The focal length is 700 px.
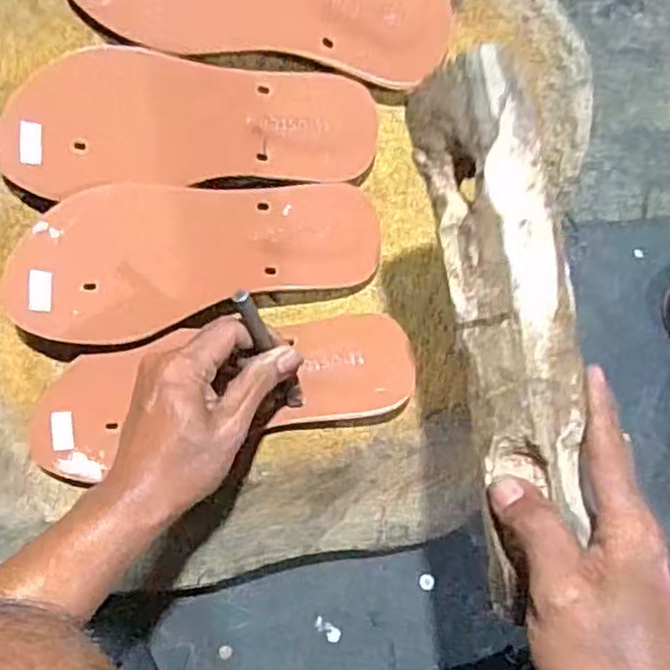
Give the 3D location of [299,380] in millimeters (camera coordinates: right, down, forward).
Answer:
(-25, 31, 461)

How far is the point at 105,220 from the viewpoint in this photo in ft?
1.488

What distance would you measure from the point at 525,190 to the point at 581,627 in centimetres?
19.6

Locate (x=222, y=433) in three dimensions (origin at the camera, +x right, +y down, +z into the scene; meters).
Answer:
(-0.065, 0.056, 0.387)

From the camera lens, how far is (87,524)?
353 mm

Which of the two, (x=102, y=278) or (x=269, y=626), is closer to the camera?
(x=102, y=278)

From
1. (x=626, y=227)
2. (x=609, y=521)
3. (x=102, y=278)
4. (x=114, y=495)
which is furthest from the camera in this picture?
(x=626, y=227)

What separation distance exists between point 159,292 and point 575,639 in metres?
0.315

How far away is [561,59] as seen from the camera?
1.746ft

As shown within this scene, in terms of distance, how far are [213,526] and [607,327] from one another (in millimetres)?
363

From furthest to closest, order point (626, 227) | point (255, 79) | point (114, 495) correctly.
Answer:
point (626, 227) > point (255, 79) > point (114, 495)

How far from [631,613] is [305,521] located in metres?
0.237

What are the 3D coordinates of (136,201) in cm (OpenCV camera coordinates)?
(-13.3, -8.6, 46.3)

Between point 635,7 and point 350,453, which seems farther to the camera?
point 635,7

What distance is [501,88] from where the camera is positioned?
1.123 ft

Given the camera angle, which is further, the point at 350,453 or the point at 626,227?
the point at 626,227

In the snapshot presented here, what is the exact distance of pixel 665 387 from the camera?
1.980ft

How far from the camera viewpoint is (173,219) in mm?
469

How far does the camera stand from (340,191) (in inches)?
19.79

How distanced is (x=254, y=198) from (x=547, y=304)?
0.226 metres

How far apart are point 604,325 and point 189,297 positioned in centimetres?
34.7

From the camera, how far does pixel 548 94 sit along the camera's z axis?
21.03 inches

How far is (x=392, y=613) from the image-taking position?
530 mm
